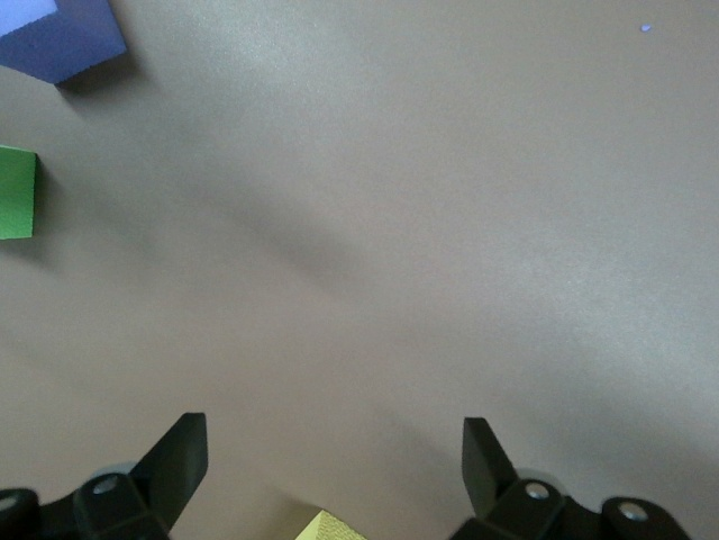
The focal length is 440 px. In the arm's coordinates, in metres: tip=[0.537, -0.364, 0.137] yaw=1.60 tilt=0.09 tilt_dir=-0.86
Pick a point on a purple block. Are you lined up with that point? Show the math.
Purple block: at (53, 39)
Going straight down, the gripper lands at: (363, 334)
Gap right in the image ≈ -0.173 m
Gap up in the image ≈ 0.185 m
Image right, in the arm's axes = (cos(yaw), sin(yaw)) = (cos(1.60), sin(1.60)) = (-0.029, 1.000)
Image up, in the arm's axes = (-sin(yaw), cos(yaw)) = (-1.000, -0.029)
Move = gap right × image right + gap up × image up = -0.173 × (-0.029, 1.000) + 0.185 × (-1.000, -0.029) = (-0.180, -0.178) m
New position = tip + move = (0.537, -0.364) + (-0.180, -0.178) = (0.357, -0.542) m
Distance to move = √((-0.180)² + (-0.178)²) = 0.253 m
Lined up (within 0.02 m)? 0.253 ≥ 0.02, so no
